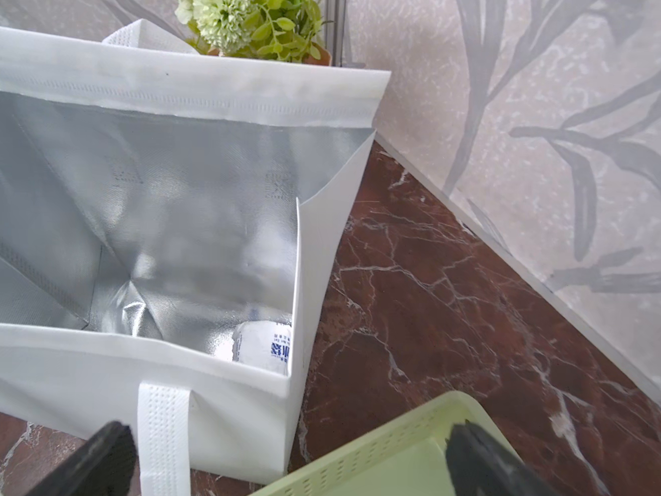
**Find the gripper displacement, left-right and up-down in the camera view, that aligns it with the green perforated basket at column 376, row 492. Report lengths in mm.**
right by 76, down by 235

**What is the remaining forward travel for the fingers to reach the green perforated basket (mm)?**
117

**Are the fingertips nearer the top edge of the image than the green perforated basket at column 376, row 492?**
yes

